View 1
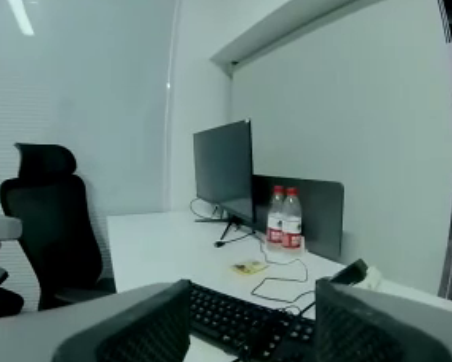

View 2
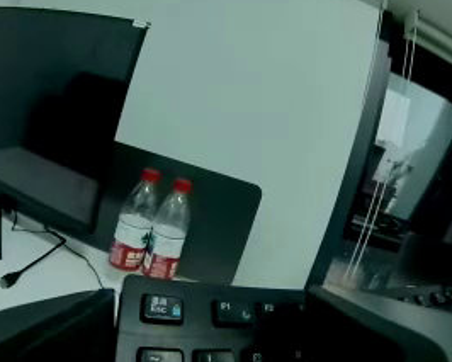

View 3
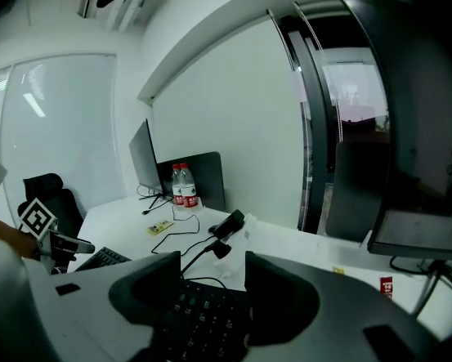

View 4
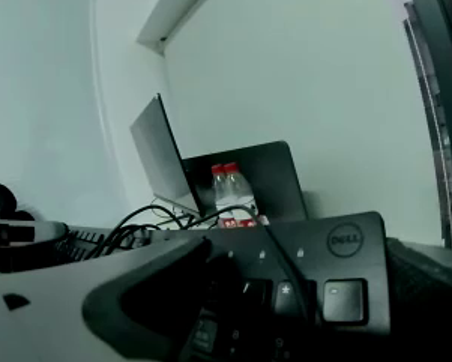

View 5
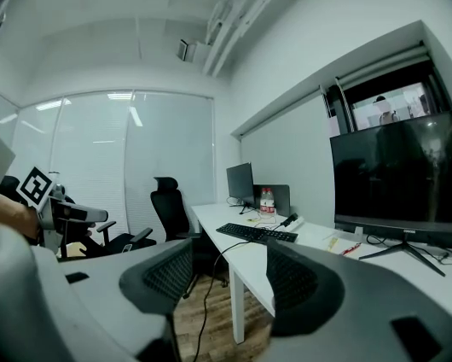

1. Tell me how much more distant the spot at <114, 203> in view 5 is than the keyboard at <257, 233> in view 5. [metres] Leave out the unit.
0.610
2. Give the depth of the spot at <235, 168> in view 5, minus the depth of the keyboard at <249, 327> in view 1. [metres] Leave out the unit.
0.956
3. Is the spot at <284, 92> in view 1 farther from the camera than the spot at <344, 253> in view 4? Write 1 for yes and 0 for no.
1
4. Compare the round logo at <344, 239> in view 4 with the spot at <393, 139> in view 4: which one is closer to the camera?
round logo at <344, 239> in view 4
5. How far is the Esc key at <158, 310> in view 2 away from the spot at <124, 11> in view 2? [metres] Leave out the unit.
0.843
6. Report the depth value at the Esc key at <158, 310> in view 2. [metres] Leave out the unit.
0.096
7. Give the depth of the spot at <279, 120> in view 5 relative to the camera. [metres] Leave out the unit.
1.140
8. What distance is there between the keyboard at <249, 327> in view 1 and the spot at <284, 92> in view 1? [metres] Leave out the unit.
1.015
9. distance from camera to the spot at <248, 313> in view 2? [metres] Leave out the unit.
0.103
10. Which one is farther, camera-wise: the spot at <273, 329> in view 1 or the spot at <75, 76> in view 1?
spot at <75, 76> in view 1
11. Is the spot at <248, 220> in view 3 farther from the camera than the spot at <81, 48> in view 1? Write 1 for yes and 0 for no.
0
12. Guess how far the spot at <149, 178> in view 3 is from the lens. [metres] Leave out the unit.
0.631
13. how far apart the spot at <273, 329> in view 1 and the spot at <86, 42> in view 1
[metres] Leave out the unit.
1.515
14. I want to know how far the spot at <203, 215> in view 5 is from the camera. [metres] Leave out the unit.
1.122
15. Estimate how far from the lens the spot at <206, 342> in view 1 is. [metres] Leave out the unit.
0.369
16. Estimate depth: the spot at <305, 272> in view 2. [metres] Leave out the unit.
0.730
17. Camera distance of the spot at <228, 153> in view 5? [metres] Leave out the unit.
1.787
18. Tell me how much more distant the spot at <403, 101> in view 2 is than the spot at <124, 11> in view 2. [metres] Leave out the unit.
0.231
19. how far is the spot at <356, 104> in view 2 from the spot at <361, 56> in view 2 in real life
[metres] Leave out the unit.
0.155
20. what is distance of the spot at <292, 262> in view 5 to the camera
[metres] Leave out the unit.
0.074
